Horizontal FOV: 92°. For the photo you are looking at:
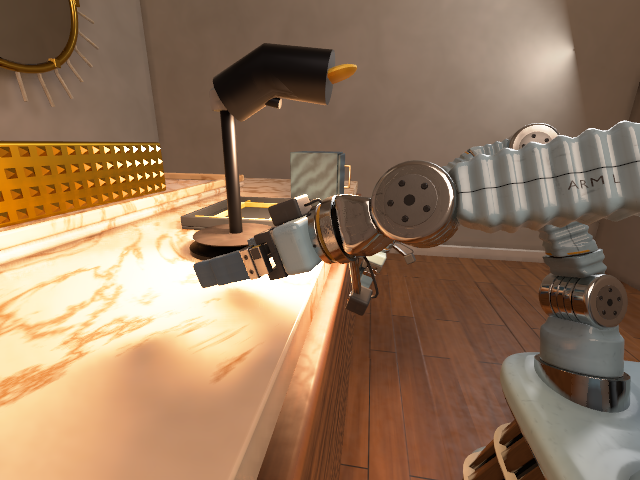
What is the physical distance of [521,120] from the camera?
236.8cm

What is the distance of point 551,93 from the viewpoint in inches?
90.03

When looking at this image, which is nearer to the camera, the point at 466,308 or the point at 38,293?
the point at 38,293

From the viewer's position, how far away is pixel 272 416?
25.7 centimetres

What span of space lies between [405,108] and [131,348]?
261.0 centimetres

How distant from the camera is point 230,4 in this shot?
2.46 m

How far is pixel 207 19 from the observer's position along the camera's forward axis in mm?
2517

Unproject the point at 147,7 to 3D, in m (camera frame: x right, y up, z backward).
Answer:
(-1.424, 1.920, -2.564)

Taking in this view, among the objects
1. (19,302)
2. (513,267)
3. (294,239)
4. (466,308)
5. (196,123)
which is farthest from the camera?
(196,123)

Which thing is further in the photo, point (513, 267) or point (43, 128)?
point (513, 267)

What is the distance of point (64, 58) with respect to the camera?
1863mm

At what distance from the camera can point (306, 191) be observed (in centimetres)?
93.4

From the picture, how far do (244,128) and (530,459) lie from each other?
275.6cm

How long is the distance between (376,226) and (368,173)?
248.7 cm

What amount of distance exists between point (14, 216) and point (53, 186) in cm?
10.0

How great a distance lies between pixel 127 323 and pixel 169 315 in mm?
41

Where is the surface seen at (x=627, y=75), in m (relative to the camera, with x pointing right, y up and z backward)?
(2.162, 1.157, -2.184)

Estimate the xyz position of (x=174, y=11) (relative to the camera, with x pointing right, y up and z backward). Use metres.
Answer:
(-1.190, 1.869, -2.540)

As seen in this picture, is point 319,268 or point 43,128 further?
point 43,128

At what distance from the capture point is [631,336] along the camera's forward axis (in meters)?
1.59

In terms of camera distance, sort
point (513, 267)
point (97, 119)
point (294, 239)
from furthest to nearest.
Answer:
point (513, 267) > point (97, 119) > point (294, 239)

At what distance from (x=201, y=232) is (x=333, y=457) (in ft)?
1.58

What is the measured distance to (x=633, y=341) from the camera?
5.071ft
